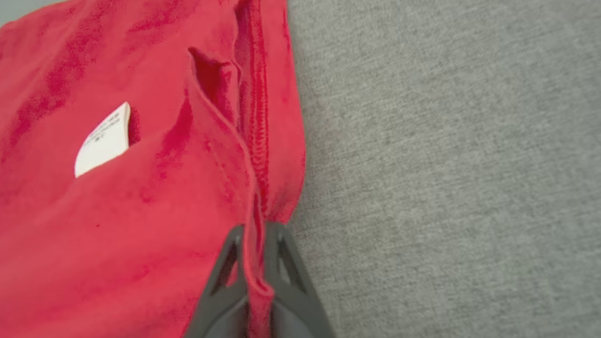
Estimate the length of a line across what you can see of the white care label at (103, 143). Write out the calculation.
True span ≈ 3.0 cm
Edge pixels: (74, 169), (128, 123)
Span in pixels = √((128 − 74)² + (169 − 123)²) = 71 px
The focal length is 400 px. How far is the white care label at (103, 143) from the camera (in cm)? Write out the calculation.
Depth = focal length × true span / span in pixels = 400 × 3.0 / 71 = 16.9 cm
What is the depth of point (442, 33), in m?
0.14
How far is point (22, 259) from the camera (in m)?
0.15
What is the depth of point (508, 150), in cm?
11.5
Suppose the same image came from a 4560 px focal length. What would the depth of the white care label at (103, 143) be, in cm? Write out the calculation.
Depth = focal length × true span / span in pixels = 4560 × 3.0 / 71 = 192.7 cm
